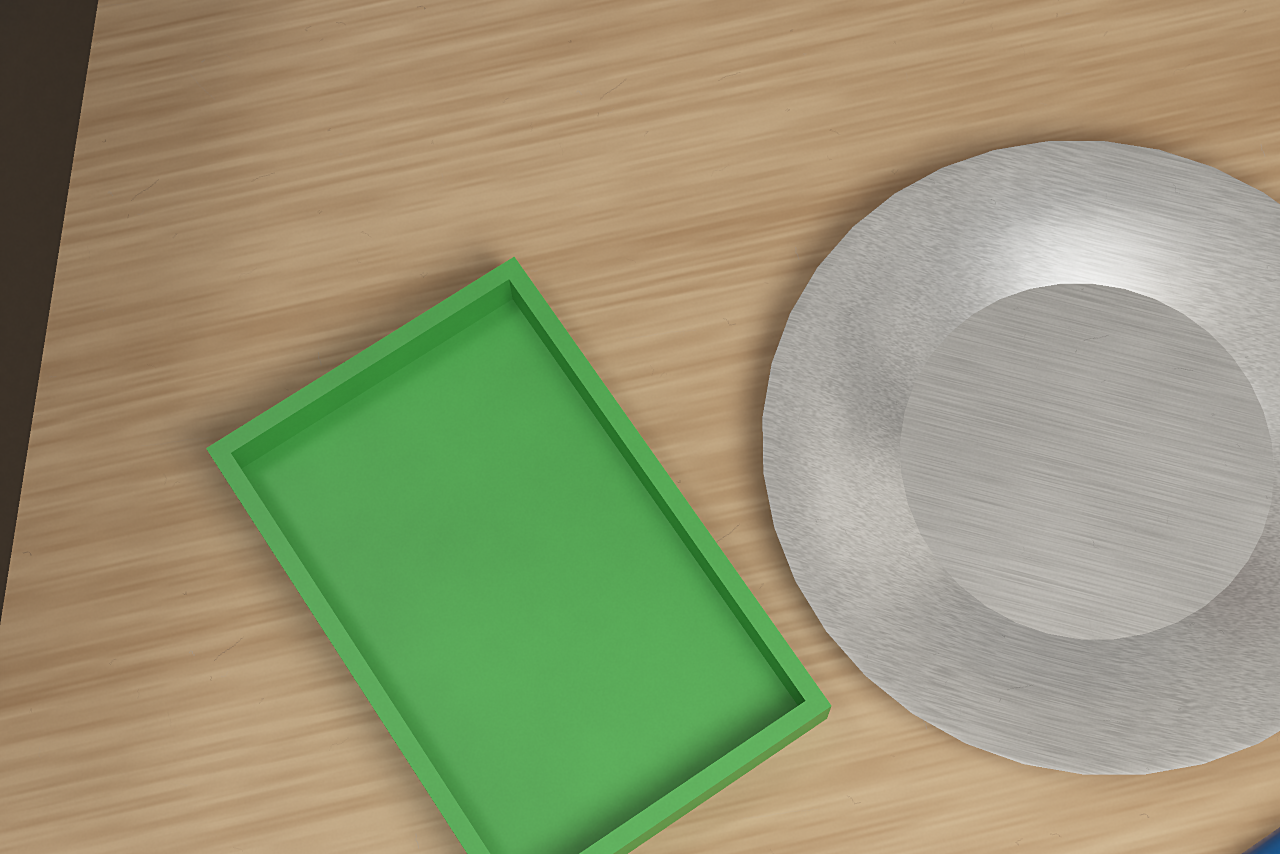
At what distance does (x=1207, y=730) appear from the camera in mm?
714

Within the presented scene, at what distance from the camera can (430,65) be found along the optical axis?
0.802 meters

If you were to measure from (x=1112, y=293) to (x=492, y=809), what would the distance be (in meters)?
0.262

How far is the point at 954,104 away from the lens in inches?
31.34

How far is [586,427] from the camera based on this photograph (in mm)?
759

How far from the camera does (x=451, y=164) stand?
31.14 inches

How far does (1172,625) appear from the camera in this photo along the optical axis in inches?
28.98

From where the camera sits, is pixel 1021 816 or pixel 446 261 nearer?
pixel 1021 816

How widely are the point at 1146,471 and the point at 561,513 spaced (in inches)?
7.39

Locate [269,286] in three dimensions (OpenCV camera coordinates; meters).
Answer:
(-0.123, -0.047, 0.778)

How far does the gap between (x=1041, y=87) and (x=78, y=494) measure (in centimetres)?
34.8

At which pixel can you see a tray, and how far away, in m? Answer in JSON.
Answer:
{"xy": [518, 581], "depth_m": 0.744}

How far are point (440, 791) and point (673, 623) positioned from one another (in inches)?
3.60

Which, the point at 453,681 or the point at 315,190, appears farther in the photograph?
the point at 315,190

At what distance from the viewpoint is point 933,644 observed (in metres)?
0.727

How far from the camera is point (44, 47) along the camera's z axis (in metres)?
0.752

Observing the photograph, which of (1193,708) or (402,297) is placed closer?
(1193,708)

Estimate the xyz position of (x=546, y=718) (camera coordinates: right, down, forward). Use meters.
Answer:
(-0.029, 0.091, 0.730)
